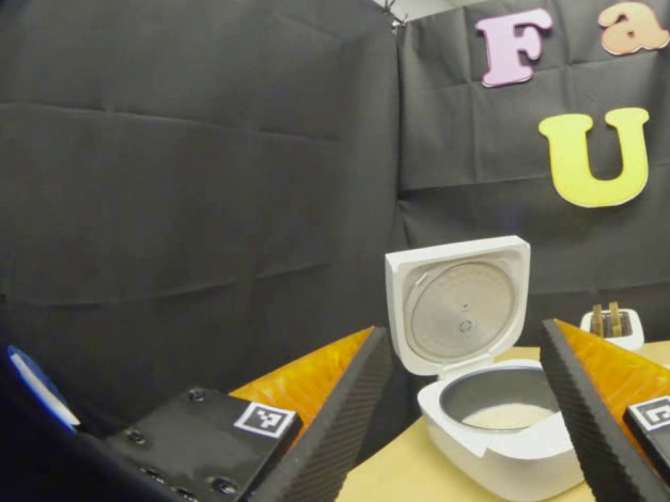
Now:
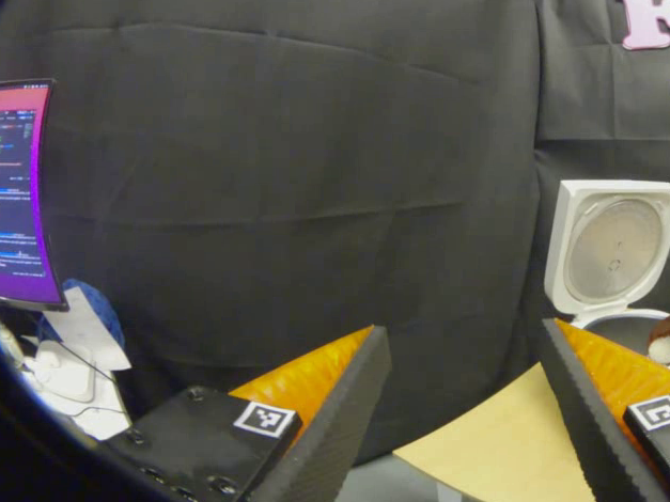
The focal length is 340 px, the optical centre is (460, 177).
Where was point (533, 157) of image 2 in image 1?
[398, 208]
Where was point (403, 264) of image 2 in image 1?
[273, 332]
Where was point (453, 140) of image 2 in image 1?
[305, 201]
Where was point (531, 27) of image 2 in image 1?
[390, 71]
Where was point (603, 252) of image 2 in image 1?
[449, 315]
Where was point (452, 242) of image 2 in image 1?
[320, 305]
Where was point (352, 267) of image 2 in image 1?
[222, 340]
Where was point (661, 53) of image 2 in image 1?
[522, 88]
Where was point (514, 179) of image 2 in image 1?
[377, 233]
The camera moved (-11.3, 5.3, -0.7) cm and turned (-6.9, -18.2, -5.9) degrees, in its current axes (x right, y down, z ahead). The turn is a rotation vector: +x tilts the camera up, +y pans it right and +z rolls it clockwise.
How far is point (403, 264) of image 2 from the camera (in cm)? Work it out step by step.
Match in image 1: (273, 332)
Lens distortion: too large to triangulate
Depth ≈ 84.7 cm
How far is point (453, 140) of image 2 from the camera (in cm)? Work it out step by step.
Match in image 1: (305, 201)
Lens distortion: too large to triangulate
Depth ≈ 96.1 cm
